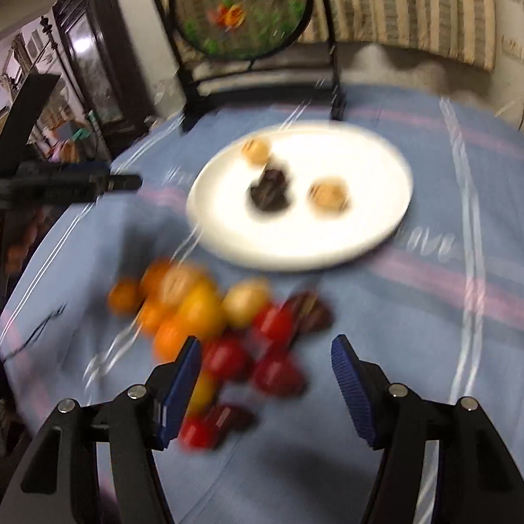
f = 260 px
Nearer to camera: the red tomato at (272, 323), or the small orange at (125, 298)?
the red tomato
Any idea how wide the red tomato at (272, 323) is?
2.8 centimeters
What depth would a depth sensor at the camera report for the plate?
25.7 centimeters
